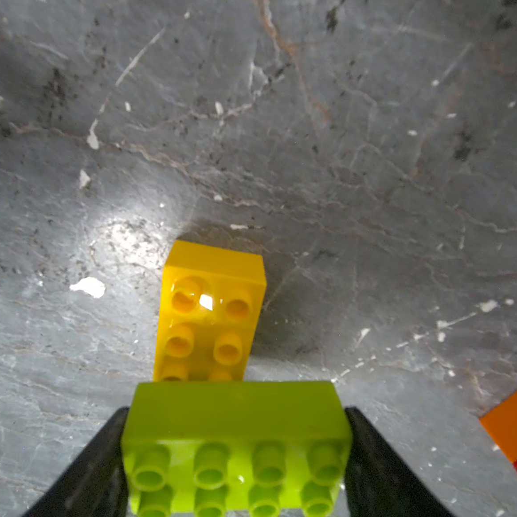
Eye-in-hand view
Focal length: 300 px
Suppose the photo is turned upside down. Does the yellow brick at <213, 317> end up nearer the top than the lime lego brick at <235, 445>? no
If y coordinates were measured upward from the bottom edge of the photo, which of the yellow brick at <213, 317> or the lime lego brick at <235, 445> would have the larger y? the yellow brick
